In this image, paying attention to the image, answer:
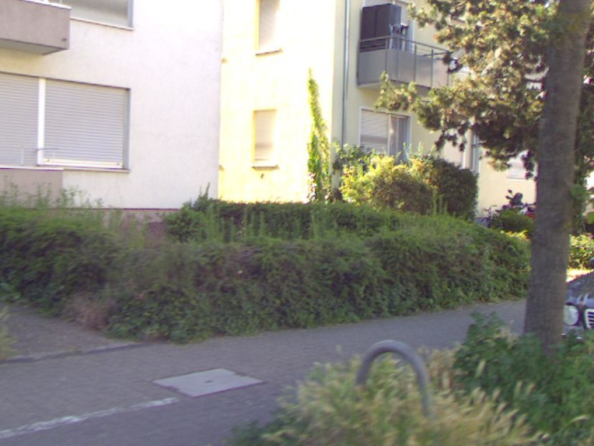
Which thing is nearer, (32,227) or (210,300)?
(210,300)

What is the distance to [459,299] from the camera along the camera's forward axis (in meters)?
10.9

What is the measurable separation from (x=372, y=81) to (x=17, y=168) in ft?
35.5

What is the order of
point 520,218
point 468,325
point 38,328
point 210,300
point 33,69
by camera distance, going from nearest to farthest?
1. point 38,328
2. point 210,300
3. point 468,325
4. point 33,69
5. point 520,218

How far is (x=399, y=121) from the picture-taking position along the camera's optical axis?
900 inches

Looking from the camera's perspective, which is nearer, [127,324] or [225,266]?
[127,324]

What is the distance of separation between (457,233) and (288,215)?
4.45 metres

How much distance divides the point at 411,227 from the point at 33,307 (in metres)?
5.21

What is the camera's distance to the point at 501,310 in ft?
16.1

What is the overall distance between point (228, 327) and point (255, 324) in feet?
1.23

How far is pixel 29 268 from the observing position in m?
8.51

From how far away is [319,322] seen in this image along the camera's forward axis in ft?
28.7

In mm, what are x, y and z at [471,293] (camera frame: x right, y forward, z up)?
(2396, 11278, -944)

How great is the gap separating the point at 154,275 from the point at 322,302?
2.19 m

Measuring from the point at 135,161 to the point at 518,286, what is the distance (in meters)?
7.77

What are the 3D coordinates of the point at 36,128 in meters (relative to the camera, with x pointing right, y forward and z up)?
(-4.91, 14.07, 1.72)

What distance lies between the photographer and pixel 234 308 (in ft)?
25.9

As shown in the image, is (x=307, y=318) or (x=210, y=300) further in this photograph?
(x=307, y=318)

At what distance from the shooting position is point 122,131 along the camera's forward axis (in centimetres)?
1555

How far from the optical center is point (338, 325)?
336 inches

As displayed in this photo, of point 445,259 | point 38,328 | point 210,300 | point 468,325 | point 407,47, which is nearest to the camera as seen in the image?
point 38,328

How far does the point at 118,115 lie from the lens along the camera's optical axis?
1546 cm

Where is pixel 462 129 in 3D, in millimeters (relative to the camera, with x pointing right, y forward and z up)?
(4081, 20209, 2273)
